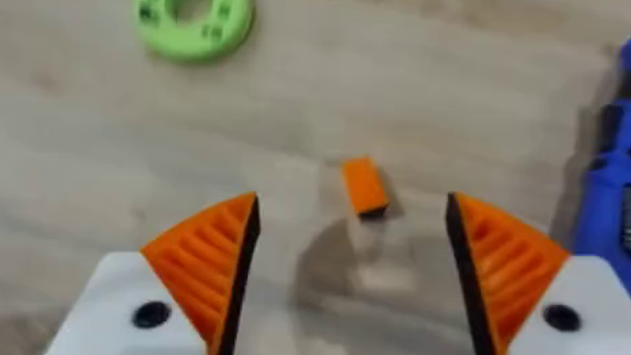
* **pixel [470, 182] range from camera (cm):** 35.7
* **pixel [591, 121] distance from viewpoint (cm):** 35.3
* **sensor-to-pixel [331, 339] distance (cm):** 35.2
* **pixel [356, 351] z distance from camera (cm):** 34.9
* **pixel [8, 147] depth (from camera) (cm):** 40.1
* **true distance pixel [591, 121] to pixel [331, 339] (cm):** 24.8
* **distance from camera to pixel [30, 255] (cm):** 38.5
